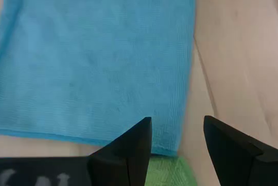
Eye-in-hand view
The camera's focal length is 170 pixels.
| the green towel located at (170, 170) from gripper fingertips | 2 in |
